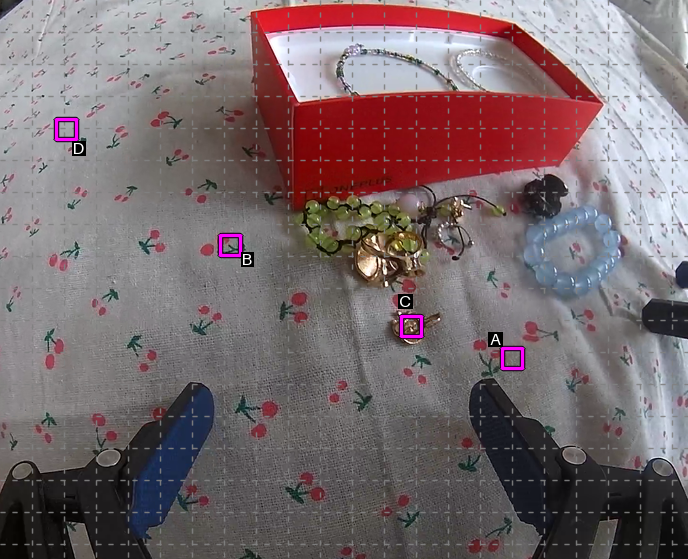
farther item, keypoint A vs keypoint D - keypoint D
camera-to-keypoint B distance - 5.5 inches
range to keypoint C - 5.3 inches
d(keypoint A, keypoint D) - 11.2 inches
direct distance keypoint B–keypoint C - 3.2 inches
